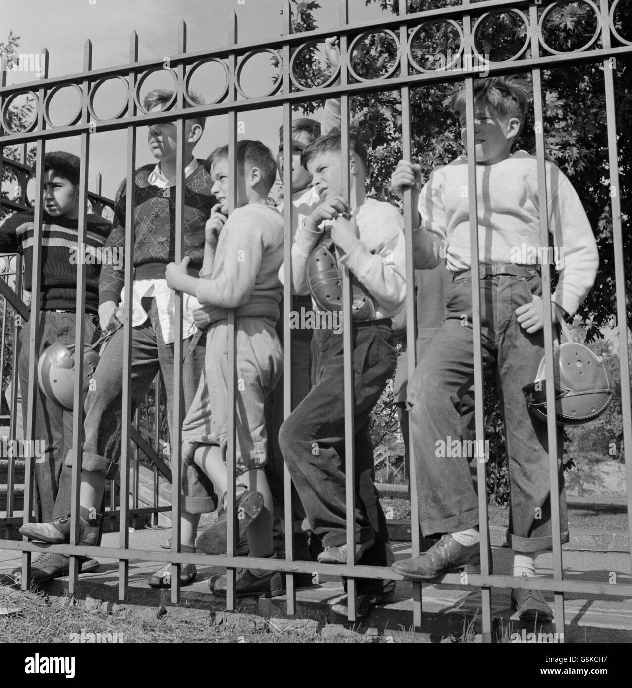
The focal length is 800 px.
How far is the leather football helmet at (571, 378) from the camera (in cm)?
268.9
